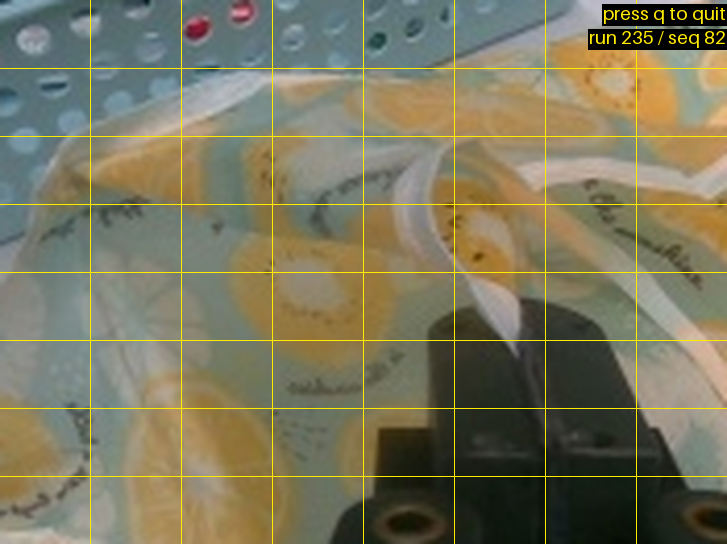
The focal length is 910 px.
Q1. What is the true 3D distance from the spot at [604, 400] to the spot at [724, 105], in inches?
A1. about 10.0 inches

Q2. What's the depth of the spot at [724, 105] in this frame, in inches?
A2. about 12.2 inches

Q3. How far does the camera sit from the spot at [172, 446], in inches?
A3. about 9.5 inches

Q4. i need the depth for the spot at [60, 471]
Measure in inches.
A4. about 9.6 inches

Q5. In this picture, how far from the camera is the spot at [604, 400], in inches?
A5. about 3.4 inches

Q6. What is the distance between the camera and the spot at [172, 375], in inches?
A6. about 9.6 inches

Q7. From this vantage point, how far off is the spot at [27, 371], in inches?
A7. about 9.7 inches

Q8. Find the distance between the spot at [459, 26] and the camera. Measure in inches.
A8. about 13.0 inches

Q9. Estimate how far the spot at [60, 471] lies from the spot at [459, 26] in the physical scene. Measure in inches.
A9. about 8.0 inches

